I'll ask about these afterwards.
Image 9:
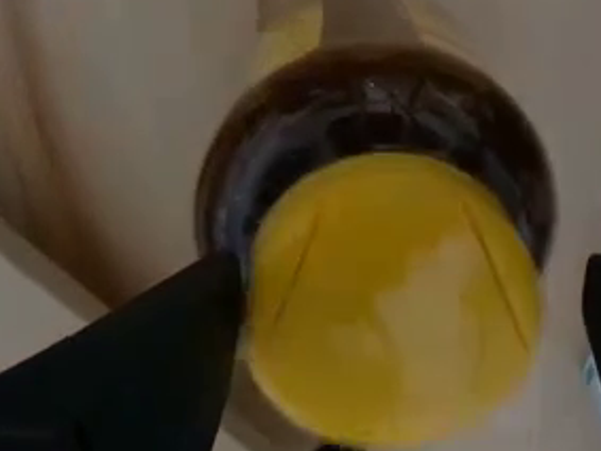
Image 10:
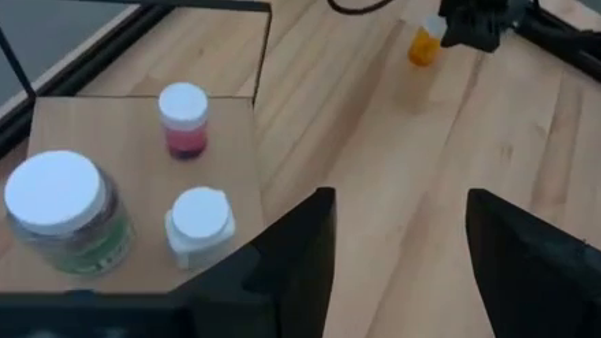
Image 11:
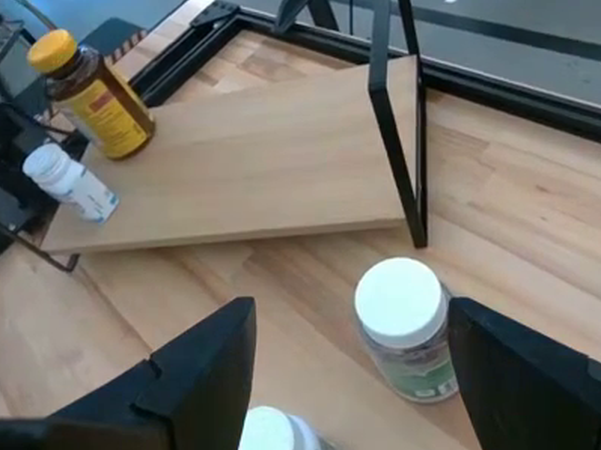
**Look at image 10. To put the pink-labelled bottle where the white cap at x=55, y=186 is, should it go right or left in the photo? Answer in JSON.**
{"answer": "left"}

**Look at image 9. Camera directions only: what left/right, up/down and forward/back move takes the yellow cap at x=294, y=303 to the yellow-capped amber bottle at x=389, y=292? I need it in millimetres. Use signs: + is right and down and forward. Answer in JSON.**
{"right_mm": 14, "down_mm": -2, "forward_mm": -1}

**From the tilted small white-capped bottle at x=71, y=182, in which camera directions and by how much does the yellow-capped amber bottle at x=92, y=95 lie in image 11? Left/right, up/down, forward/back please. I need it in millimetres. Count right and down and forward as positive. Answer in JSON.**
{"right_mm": 10, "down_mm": -90, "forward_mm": 22}

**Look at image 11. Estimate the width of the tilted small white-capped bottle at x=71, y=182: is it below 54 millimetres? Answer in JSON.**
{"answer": true}

